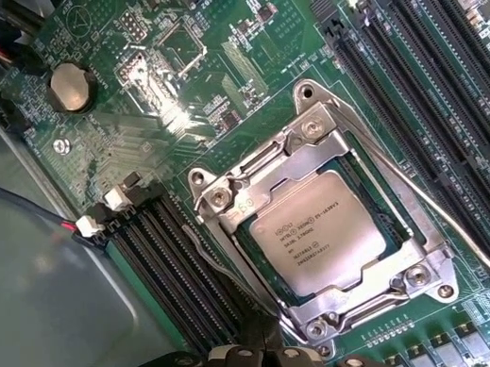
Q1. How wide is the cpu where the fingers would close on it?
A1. 1.7 inches.

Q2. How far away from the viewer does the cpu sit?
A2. 5.8 inches.

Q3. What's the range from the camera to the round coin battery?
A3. 6.4 inches.

